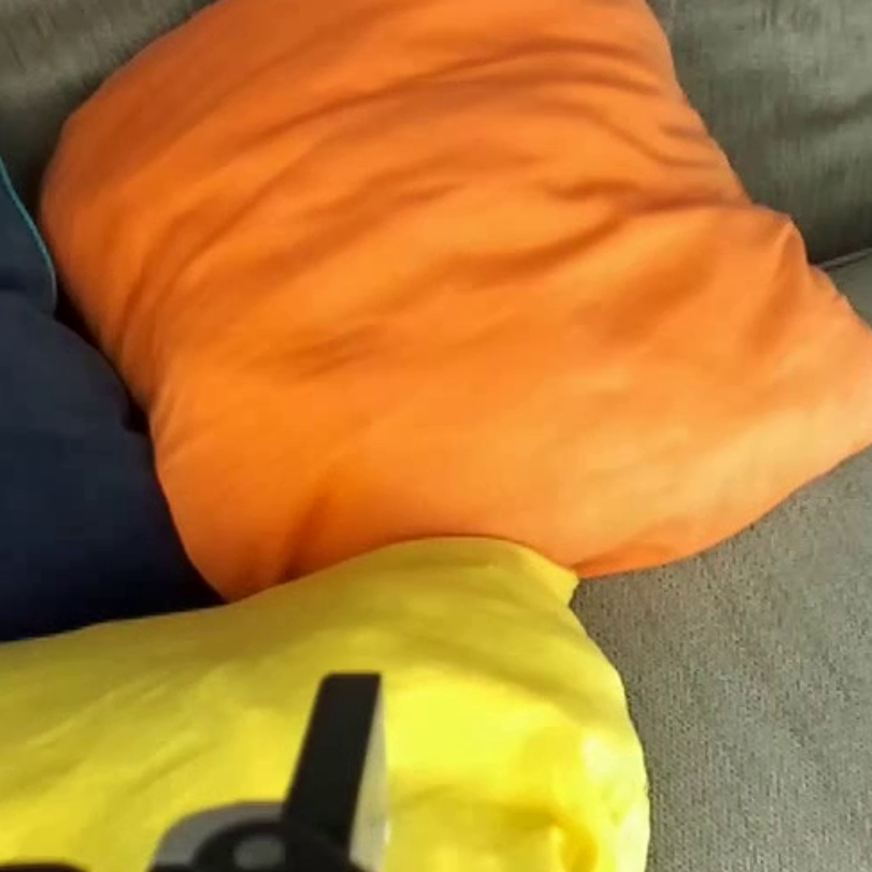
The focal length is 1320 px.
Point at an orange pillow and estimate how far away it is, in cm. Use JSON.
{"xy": [465, 322], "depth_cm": 65.0}
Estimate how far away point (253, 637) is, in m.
0.545
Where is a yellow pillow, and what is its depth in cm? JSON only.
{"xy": [34, 752], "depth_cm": 52.3}
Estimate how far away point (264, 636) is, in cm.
54.7
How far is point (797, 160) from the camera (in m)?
0.959
